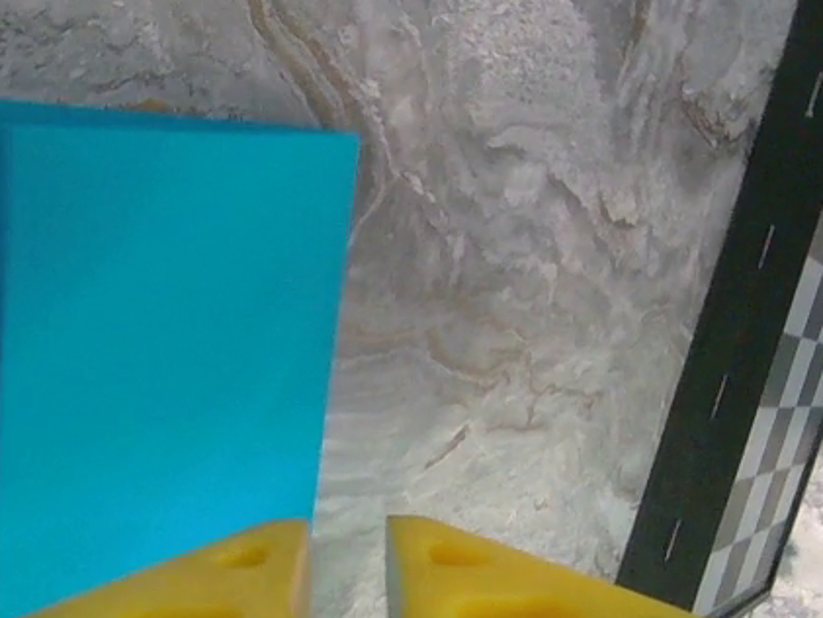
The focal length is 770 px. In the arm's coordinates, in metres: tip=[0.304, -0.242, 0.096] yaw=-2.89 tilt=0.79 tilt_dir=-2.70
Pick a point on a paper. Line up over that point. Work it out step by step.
Paper: pixel (157, 366)
Spot straight below the gripper: (114, 404)
Error right in the picture: about 0.009 m
Error up in the picture: about 0.004 m
Picture right, in the arm's axes = (cos(yaw), sin(yaw)) = (cos(-2.89), sin(-2.89)) = (-0.969, -0.249)
Picture up, in the arm's axes = (-sin(yaw), cos(yaw)) = (0.249, -0.969)
Move = error right * picture right + error up * picture up = 0.009 * (-0.969, -0.249) + 0.004 * (0.249, -0.969) = (-0.008, -0.006) m
New position = tip + move = (0.304, -0.242) + (-0.008, -0.006) = (0.296, -0.248) m
Length of the move = sqrt((-0.008)^2 + (-0.006)^2) = 0.010 m
Lined up before the move (within 0.02 m)? 0.010 < 0.02, so yes
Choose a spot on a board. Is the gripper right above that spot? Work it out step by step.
Board: pixel (792, 347)
Spot straight below the gripper: (114, 404)
Error right in the picture: about 0.375 m
Error up in the picture: about -0.099 m, after correcting for the viewing angle (in raw pixels, the point is above the landing spot)
Picture right, in the arm's axes = (cos(yaw), sin(yaw)) = (cos(-2.89), sin(-2.89)) = (-0.969, -0.249)
Picture up, in the arm's axes = (-sin(yaw), cos(yaw)) = (0.249, -0.969)
Move = error right * picture right + error up * picture up = 0.375 * (-0.969, -0.249) + (-0.099) * (0.249, -0.969) = (-0.388, 0.003) m
New position = tip + move = (0.304, -0.242) + (-0.388, 0.003) = (-0.084, -0.239) m
Length of the move = sqrt((-0.388)^2 + 0.003^2) = 0.388 m
Lined up (within 0.02 m)? 0.388 >= 0.02, so no
